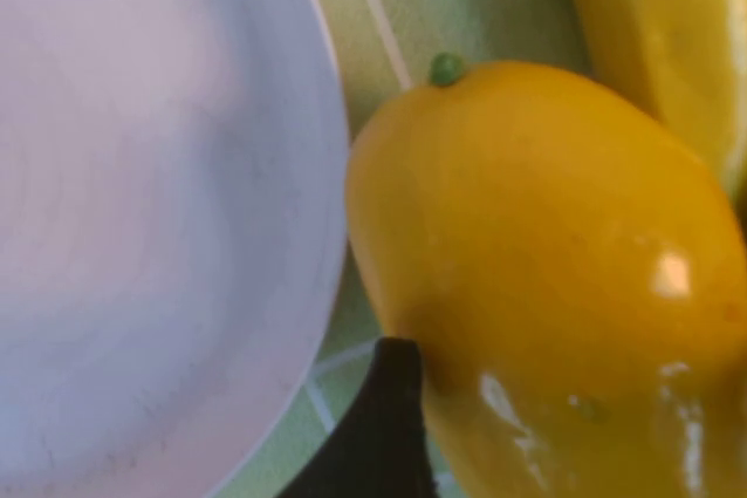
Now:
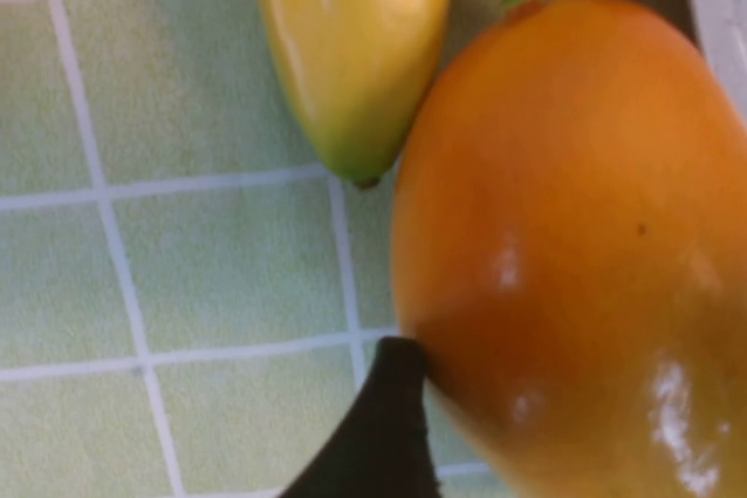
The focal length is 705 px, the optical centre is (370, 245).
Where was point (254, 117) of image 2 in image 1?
hidden
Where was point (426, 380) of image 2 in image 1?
on the gripper
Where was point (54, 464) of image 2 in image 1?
out of view
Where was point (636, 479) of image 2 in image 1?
out of view
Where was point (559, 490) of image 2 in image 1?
out of view
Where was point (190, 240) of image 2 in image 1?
hidden
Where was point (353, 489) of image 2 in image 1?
on the gripper
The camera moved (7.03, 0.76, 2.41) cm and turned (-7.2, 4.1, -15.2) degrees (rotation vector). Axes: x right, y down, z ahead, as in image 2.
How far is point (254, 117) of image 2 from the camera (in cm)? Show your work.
In image 1: hidden, so can't triangulate
Depth by eye: about 14.1 cm
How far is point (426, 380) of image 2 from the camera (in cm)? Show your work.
In image 1: it moves with the camera, so can't triangulate
Depth by eye: about 11.5 cm
